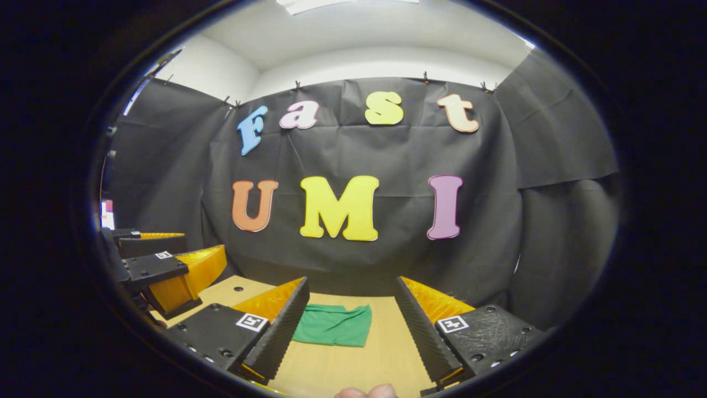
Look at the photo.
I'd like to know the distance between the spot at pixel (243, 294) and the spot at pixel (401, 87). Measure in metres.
1.501 m
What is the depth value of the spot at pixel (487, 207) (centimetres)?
65.5 cm
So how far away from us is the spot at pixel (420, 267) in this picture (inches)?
27.9 in
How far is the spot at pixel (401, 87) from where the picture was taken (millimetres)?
795 mm
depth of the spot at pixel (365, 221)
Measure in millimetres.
736 mm
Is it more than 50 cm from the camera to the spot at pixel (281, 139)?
Yes
